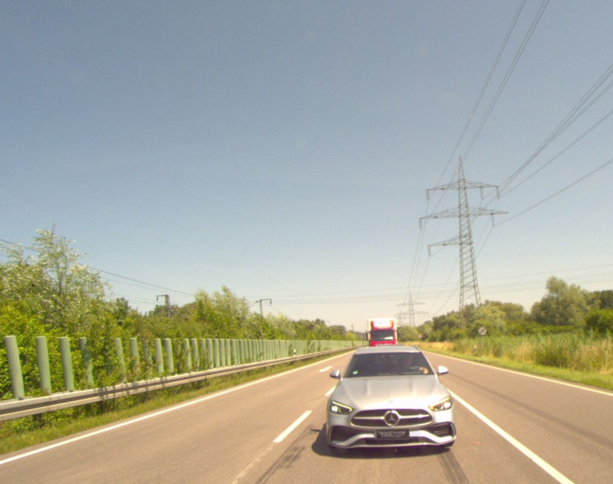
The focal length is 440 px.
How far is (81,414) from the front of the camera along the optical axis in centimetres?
1058

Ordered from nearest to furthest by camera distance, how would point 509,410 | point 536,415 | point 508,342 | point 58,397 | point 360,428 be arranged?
point 360,428, point 536,415, point 509,410, point 58,397, point 508,342

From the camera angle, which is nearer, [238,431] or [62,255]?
[238,431]

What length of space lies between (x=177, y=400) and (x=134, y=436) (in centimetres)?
532

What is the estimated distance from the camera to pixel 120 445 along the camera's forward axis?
26.1ft

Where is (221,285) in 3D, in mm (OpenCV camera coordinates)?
(-6091, 3464, 34401)

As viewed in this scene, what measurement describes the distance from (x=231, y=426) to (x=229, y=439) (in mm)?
1286

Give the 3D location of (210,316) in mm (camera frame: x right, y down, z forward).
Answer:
(-5181, 4256, 25342)

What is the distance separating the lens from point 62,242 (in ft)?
51.0

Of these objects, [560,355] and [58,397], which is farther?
[560,355]

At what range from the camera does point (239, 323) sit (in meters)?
32.6

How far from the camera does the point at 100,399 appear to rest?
10707 millimetres

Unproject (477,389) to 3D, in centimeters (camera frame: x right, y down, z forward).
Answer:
(546, 457, 1262)

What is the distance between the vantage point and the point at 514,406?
8986 millimetres

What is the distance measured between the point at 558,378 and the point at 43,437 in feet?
48.1

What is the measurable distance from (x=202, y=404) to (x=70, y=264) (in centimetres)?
595

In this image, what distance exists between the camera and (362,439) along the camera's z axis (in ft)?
16.9

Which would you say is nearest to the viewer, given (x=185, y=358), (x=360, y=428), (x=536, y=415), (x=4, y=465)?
(x=360, y=428)

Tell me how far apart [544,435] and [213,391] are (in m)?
12.5

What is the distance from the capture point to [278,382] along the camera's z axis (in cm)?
1876

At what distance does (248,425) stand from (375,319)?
1190 inches

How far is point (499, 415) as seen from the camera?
814 cm
